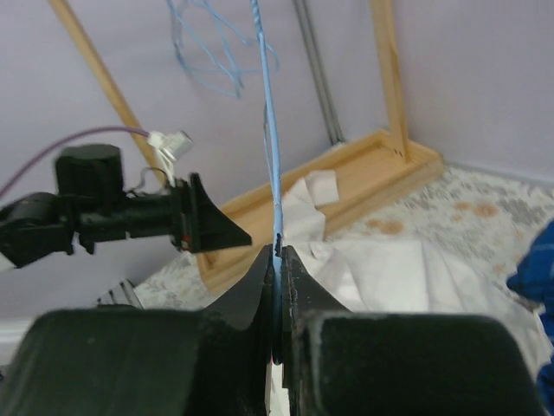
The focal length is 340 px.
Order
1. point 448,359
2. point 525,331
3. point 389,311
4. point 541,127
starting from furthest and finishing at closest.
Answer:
point 541,127, point 389,311, point 525,331, point 448,359

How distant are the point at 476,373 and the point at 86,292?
0.91 meters

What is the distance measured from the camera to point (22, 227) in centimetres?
36.5

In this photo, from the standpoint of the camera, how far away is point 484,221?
611mm

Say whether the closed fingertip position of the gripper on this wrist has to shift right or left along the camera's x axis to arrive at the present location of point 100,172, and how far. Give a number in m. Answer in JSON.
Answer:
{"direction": "left", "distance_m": 0.198}

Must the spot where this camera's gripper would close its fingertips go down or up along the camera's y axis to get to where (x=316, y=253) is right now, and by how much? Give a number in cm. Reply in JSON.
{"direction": "down", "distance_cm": 4.8}

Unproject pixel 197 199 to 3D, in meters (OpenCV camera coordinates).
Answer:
(-0.102, -0.015, 0.423)

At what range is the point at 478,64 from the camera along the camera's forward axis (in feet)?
2.05

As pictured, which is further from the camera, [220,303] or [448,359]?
[220,303]

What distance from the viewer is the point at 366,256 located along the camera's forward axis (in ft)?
1.94

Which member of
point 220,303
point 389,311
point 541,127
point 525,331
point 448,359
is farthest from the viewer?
point 541,127

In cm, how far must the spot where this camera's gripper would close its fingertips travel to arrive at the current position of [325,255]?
40.5

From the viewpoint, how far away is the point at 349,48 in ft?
2.78

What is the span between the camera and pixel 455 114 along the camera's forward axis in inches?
28.33

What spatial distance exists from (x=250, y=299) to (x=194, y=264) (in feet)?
2.39

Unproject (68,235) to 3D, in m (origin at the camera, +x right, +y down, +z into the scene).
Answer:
(-0.244, 0.027, 0.388)

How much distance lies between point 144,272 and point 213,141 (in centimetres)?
37.4

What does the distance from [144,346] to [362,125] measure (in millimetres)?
1018

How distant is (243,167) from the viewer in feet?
3.05

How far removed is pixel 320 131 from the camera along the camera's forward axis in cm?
105.4

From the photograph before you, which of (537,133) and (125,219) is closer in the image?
(125,219)

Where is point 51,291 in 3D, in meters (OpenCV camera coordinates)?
(-0.506, 0.176, 0.741)

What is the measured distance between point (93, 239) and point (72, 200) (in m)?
0.05

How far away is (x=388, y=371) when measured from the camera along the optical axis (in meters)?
0.03

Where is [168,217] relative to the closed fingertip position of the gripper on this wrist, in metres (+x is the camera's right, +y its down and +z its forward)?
(-0.140, -0.011, 0.276)

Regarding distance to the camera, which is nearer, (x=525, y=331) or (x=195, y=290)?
(x=525, y=331)

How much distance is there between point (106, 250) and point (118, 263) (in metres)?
0.04
